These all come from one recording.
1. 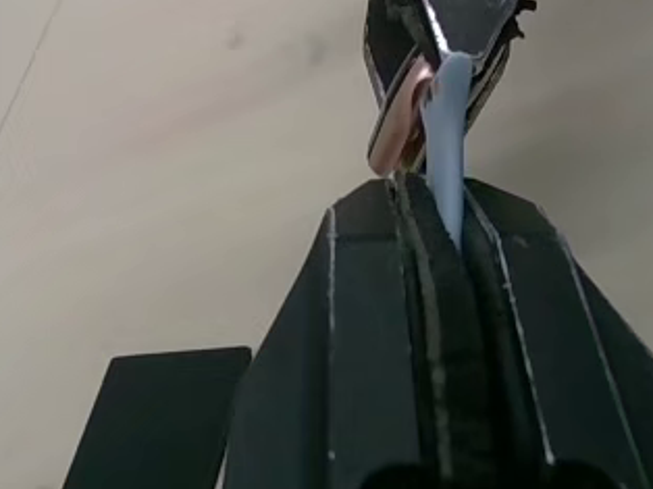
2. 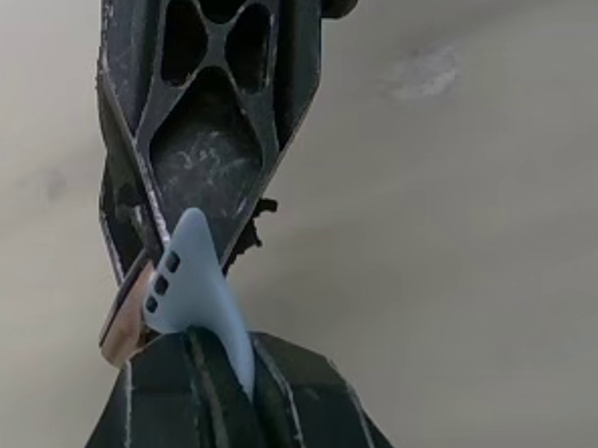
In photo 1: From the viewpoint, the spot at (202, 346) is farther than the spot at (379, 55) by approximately 11 cm.
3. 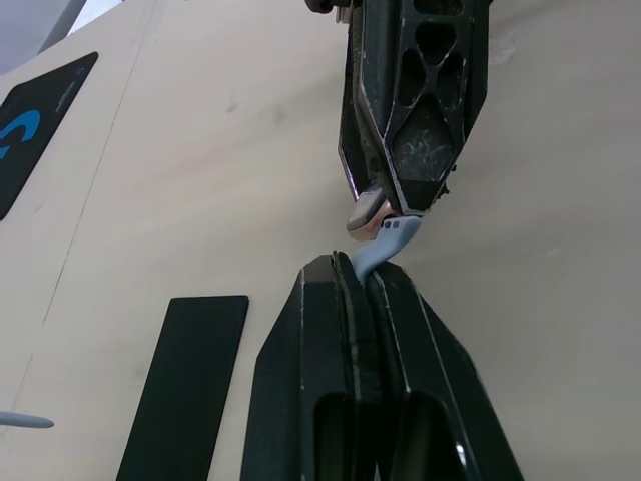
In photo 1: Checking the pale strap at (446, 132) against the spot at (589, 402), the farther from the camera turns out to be the pale strap at (446, 132).
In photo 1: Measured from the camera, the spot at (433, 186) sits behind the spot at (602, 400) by 2 cm.
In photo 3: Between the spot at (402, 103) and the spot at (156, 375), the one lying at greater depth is the spot at (156, 375).
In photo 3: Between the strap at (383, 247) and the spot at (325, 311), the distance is 2 cm.
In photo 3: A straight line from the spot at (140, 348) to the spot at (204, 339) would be 5 cm long.
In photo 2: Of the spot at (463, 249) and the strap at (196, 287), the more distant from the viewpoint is the spot at (463, 249).
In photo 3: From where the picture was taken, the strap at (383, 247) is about 8 cm away.
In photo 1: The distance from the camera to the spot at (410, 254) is 7 cm.
